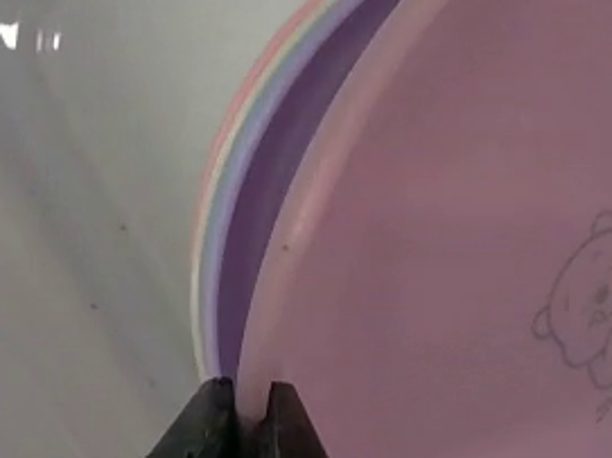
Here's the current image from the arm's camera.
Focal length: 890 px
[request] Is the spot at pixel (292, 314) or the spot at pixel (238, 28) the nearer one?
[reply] The spot at pixel (292, 314)
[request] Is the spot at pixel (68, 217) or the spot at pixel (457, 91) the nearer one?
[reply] The spot at pixel (457, 91)
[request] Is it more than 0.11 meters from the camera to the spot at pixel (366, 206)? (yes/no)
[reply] Yes
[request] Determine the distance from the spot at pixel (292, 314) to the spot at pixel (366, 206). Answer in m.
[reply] Around 0.021 meters
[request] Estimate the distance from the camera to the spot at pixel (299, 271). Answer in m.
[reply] Around 0.142 meters
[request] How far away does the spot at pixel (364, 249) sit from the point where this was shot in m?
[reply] Around 0.145 meters
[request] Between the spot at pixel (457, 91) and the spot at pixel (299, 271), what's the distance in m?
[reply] Around 0.038 meters
